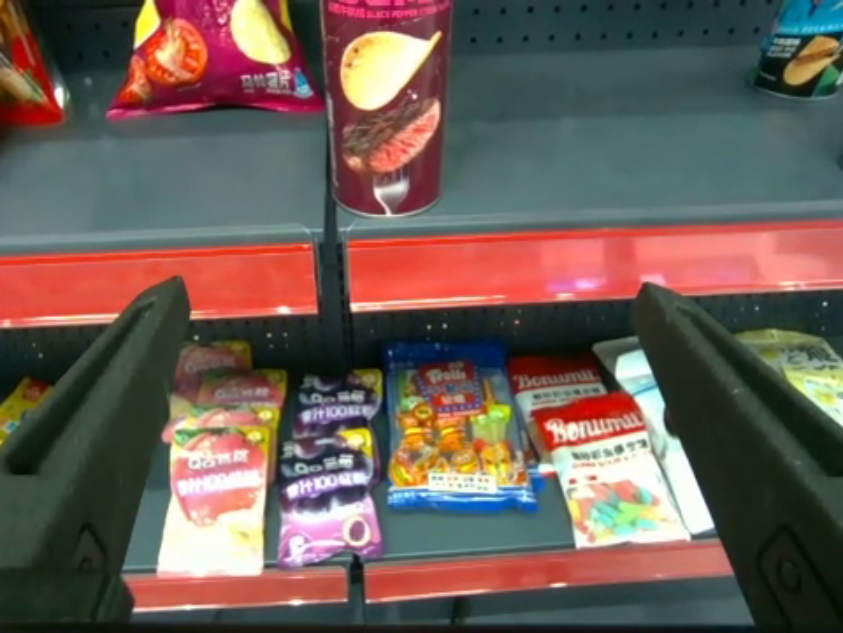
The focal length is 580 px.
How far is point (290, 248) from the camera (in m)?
0.31
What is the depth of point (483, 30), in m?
0.53
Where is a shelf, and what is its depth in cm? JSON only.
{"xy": [162, 194], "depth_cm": 35.3}
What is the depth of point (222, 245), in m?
0.31
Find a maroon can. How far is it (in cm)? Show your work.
Position in the image: (387, 106)
Opposite edges: (329, 108), (445, 108)
Apparent span = 445 − 329 = 116 px
Physical span ≈ 6.1 cm
Distance = focal length × physical span / apparent span = 580 × 6.1 / 116 = 30.5 cm
